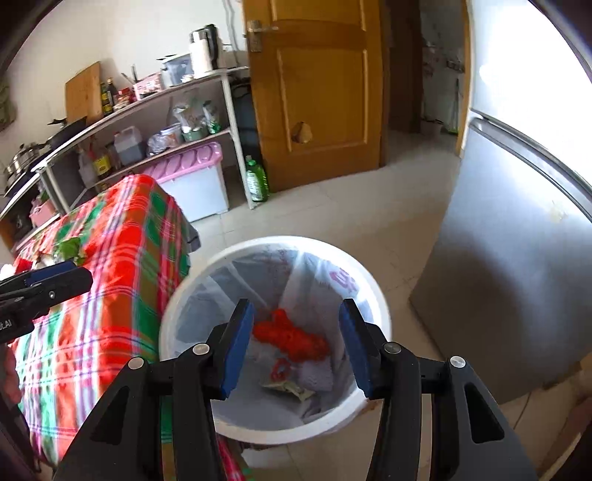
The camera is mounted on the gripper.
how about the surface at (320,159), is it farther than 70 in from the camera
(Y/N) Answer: N
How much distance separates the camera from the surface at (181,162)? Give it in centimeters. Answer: 102.1
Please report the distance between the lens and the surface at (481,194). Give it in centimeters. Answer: 32.0
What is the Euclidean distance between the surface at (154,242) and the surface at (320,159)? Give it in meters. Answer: 1.126
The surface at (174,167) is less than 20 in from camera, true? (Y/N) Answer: N
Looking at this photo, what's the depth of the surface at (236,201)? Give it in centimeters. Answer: 127.7
